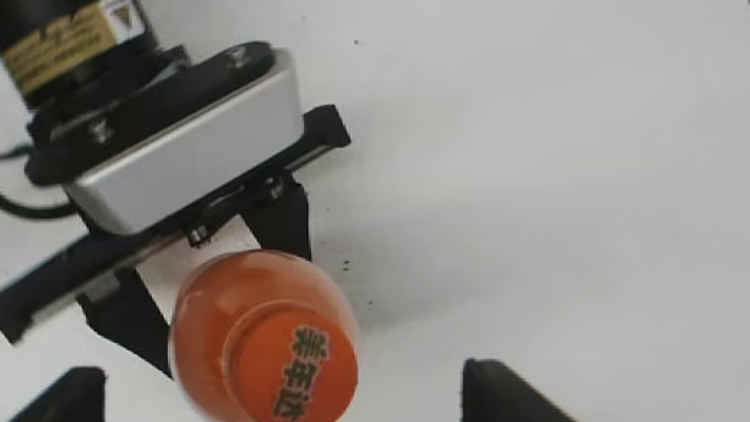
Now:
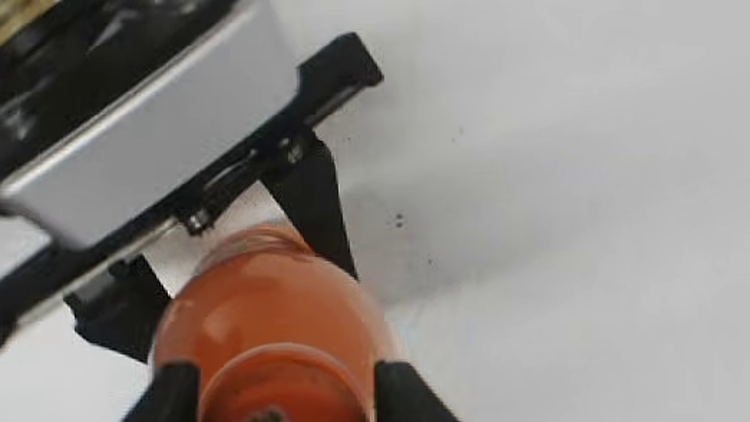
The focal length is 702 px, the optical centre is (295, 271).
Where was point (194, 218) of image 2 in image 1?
[195, 232]
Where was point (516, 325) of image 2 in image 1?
[437, 365]
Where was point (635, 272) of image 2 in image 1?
[536, 328]
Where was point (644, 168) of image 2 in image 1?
[547, 243]
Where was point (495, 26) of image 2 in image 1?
[435, 114]
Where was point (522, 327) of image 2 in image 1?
[442, 368]
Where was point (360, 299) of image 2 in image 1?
[336, 295]
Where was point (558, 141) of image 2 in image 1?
[480, 213]
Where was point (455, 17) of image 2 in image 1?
[404, 103]
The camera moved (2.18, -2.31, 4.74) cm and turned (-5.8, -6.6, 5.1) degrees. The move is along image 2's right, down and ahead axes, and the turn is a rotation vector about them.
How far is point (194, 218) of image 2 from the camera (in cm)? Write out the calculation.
Same point in image 1: (195, 232)
Lens distortion: small
With the camera's turn undone = (195, 232) rotated by (5.8, 6.6, -5.1) degrees = (270, 166)
Parallax in x = 270 - 194 = 76 px
Pixels from centre = 270 - 295 = -25 px
Depth = (focal length * move right - pixels from centre * move ahead) / parallax = (702 * 2.18 - (-25) * 4.74) / 76 = (1530.36 - (-118.5)) / 76 = 1648.86 / 76 = 21.7 cm
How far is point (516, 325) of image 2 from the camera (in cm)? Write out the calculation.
Same point in image 1: (437, 365)
Lens distortion: small
With the camera's turn undone = (437, 365) rotated by (5.8, 6.6, -5.1) degrees = (527, 278)
Parallax in y = 278 - 325 = -47 px
Pixels from centre = 278 - 271 = 7 px
Depth = (focal length * move down - pixels from centre * move ahead) / parallax = (702 * (-2.31) - 7 * 4.74) / (-47) = (-1621.62 - 33.18) / (-47) = -1654.8 / (-47) = 35.2 cm
